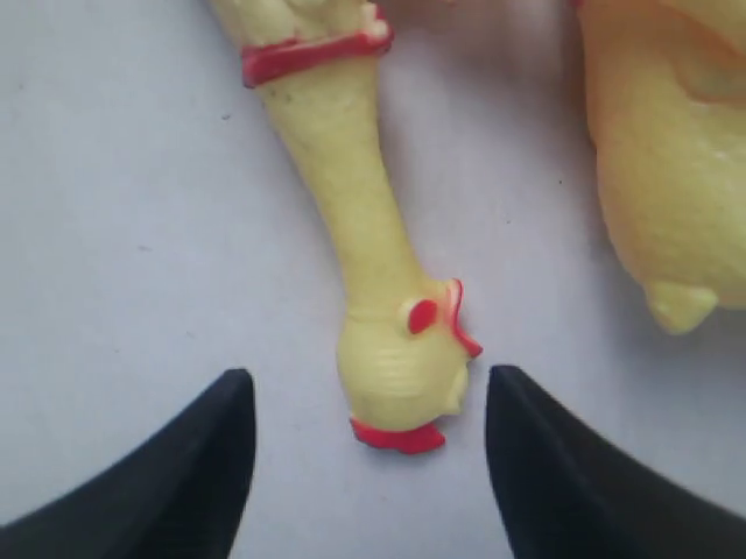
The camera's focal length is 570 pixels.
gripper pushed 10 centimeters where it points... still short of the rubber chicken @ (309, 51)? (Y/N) N
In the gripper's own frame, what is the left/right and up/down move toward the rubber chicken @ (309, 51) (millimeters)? left: 16 and up: 69
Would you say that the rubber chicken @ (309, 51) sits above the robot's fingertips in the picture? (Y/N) Y
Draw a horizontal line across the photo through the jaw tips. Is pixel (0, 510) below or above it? below
